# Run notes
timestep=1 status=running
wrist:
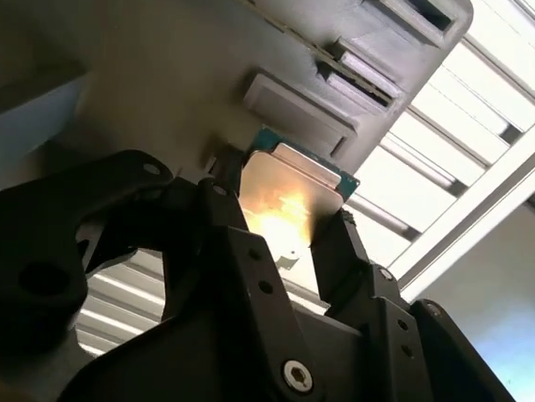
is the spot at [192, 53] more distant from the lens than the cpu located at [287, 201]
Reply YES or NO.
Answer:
YES.
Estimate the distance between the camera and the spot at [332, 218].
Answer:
~15.0 centimeters.
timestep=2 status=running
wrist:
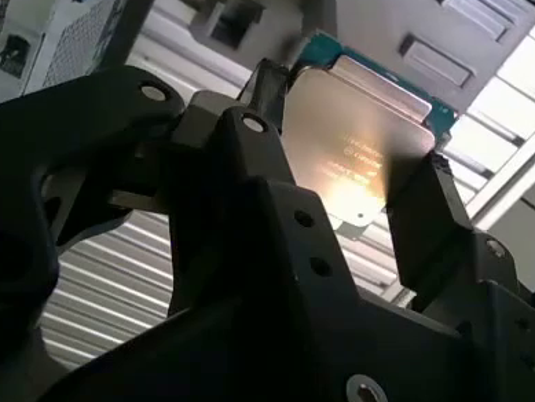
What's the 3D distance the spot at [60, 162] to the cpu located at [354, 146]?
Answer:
~8.0 centimeters.
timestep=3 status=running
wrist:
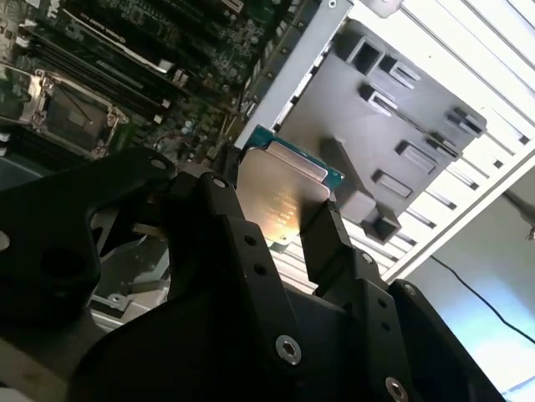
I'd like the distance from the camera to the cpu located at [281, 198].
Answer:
~14.5 centimeters.
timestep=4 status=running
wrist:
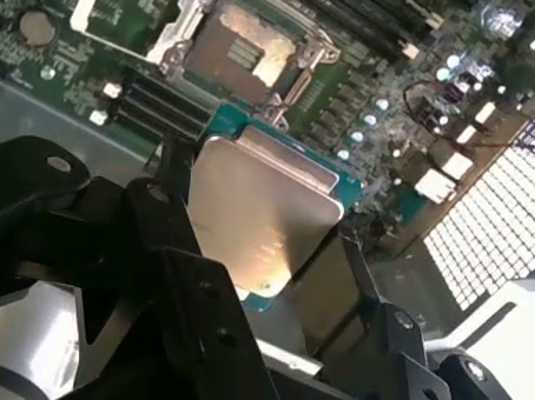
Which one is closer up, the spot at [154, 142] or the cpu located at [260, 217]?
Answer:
The cpu located at [260, 217].
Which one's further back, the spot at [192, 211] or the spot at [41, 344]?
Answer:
The spot at [41, 344].
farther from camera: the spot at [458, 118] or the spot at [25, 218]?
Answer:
The spot at [458, 118].
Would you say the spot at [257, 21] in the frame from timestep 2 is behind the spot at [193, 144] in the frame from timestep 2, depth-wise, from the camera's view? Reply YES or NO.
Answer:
YES.
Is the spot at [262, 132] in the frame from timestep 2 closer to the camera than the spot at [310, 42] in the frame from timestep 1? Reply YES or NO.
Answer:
YES.
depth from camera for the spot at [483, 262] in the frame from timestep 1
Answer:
~41.8 centimeters.
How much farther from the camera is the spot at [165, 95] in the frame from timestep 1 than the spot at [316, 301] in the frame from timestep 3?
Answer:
9.7 centimeters.
